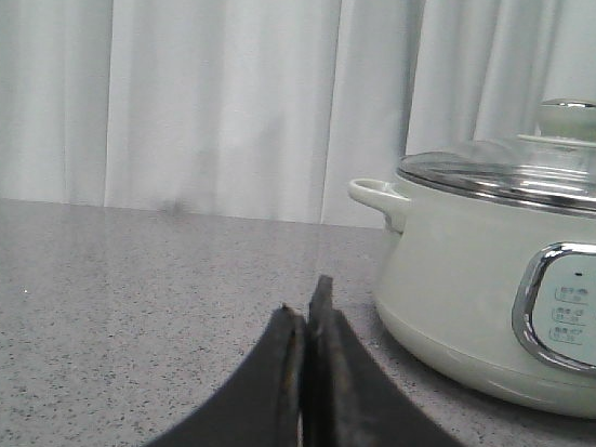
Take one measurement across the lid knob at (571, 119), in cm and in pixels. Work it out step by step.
Real size ≈ 2.6 cm
Endpoints: (570, 138), (574, 100)
Apparent size = sqrt((574 - 570)^2 + (138 - 100)^2) = 38 px
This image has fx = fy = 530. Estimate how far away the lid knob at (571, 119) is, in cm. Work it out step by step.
Distance = focal length * real size / apparent size = 530 * 2.6 / 38 = 36.3 cm
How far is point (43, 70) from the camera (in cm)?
72.1
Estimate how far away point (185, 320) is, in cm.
42.5
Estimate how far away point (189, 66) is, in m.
0.73
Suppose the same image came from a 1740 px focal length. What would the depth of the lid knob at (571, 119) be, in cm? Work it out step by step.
Distance = focal length * real size / apparent size = 1740 * 2.6 / 38 = 119.1 cm
